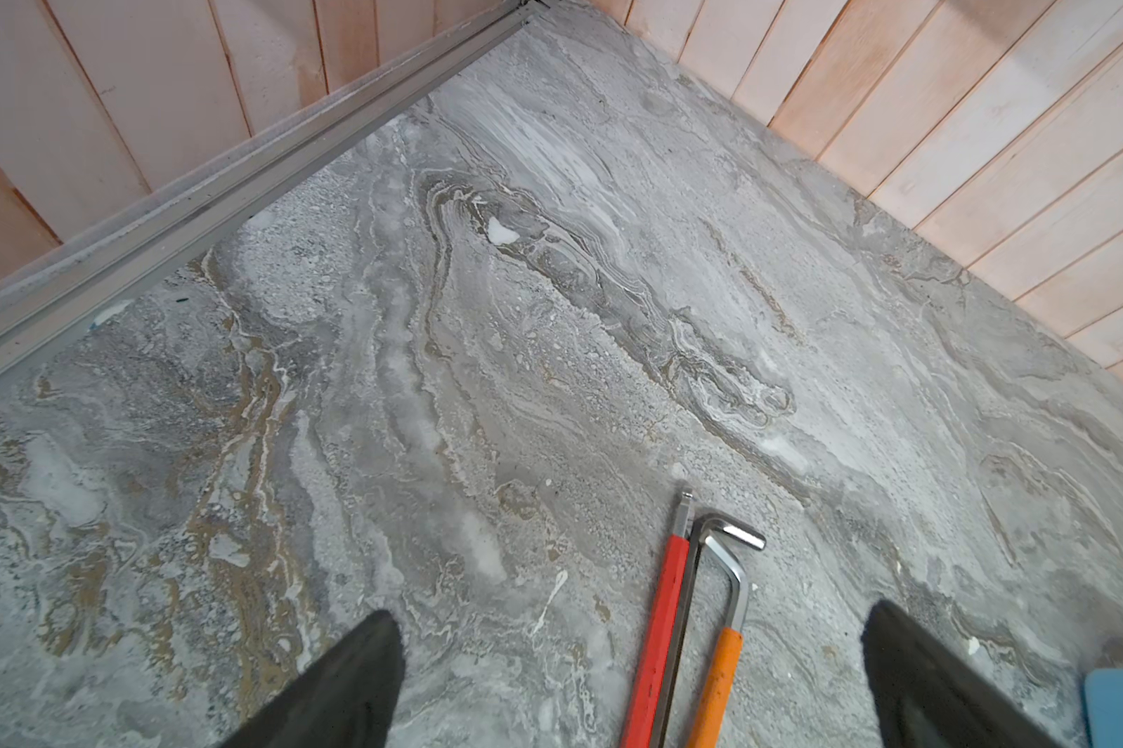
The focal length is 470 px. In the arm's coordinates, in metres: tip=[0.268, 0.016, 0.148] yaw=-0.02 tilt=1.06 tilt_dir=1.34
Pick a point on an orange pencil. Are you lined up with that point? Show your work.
Orange pencil: pixel (716, 694)
Going straight down, the gripper lands at: (513, 658)
Offset right in the image ≈ 0.093 m
Offset up in the image ≈ -0.014 m
Image right, in the arm's axes = (cos(yaw), sin(yaw)) = (cos(-0.02), sin(-0.02)) = (1.000, -0.020)
Image up, in the arm's axes = (-sin(yaw), cos(yaw)) = (0.020, 1.000)
Move = offset right × image right + offset up × image up = 0.093 × (1.000, -0.020) + (-0.014) × (0.020, 1.000) = (0.093, -0.016) m
New position = tip + move = (0.268, 0.016) + (0.093, -0.016) = (0.361, 0.000) m
Distance to move = √(0.093² + (-0.016)²) = 0.094 m
Lined up (within 0.02 m)? 0.094 ≥ 0.02, so no
